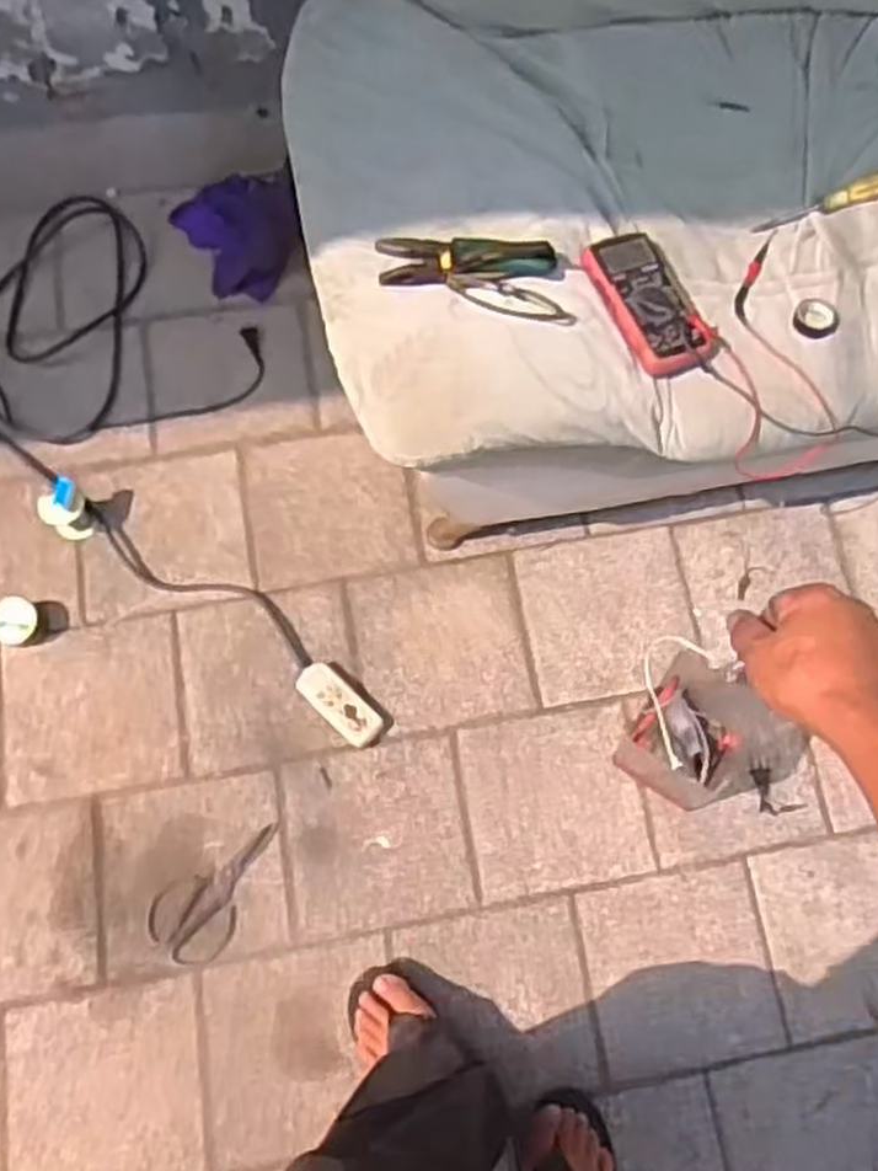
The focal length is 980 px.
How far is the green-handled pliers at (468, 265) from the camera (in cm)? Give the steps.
Edges: (380, 273), (561, 273)
Actual size parallel to the image plane ~ 20.6 cm
Size in pixels = 561 - 380 = 181 px
Distance from the camera = focal length * actual size / size in pixels = 980 * 20.6 / 181 = 111.5 cm
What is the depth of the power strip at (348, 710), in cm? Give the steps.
Edges: (305, 666), (378, 740)
Actual size parallel to the image plane ~ 14.9 cm
Size in pixels = sqrt((378 - 305)**2 + (740 - 666)**2) = 104 px
Distance from the camera = focal length * actual size / size in pixels = 980 * 14.9 / 104 = 140.4 cm
